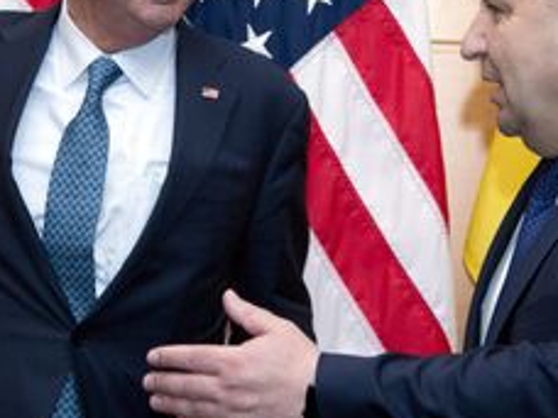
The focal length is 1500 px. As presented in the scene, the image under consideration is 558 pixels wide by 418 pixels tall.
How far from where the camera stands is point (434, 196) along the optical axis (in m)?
2.60

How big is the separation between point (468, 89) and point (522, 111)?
111cm

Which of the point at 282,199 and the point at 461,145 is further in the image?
the point at 461,145

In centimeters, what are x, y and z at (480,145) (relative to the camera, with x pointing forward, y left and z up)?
(287, -38, 12)

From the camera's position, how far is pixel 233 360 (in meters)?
1.55

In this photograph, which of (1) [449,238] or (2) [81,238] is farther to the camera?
(1) [449,238]

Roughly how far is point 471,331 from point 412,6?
895mm

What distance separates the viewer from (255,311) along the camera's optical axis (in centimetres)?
161

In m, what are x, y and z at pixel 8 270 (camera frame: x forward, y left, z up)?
(2.00, 0.36, -0.08)

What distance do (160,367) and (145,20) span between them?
658mm

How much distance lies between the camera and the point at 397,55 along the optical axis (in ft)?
8.56

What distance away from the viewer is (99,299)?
199cm

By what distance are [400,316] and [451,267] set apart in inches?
5.3

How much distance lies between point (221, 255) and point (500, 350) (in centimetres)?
63

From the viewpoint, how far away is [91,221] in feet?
6.60

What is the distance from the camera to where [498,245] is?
1872 millimetres

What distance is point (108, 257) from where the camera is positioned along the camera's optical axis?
80.2 inches

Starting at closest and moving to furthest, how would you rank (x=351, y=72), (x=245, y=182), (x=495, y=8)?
(x=495, y=8), (x=245, y=182), (x=351, y=72)

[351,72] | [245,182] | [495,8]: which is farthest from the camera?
[351,72]

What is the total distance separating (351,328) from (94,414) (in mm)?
707

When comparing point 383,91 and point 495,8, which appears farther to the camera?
point 383,91

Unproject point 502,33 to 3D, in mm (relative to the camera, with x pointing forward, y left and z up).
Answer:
(1759, -257, 203)

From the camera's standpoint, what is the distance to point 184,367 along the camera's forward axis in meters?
1.56
